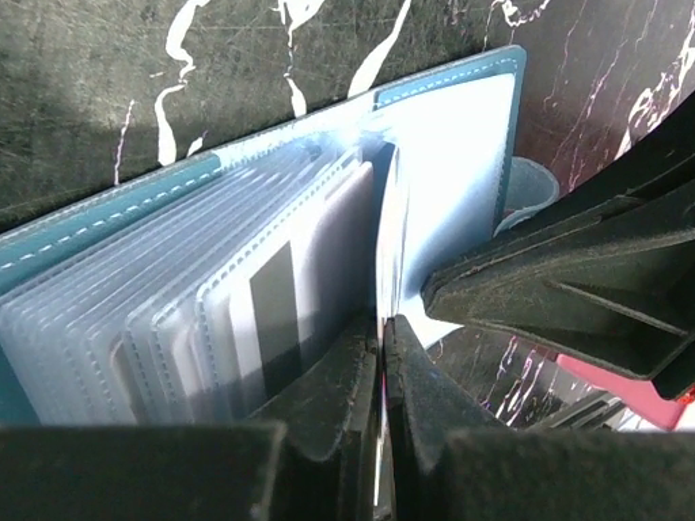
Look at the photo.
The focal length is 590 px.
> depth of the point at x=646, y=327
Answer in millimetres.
186 mm
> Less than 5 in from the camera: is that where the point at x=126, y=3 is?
yes
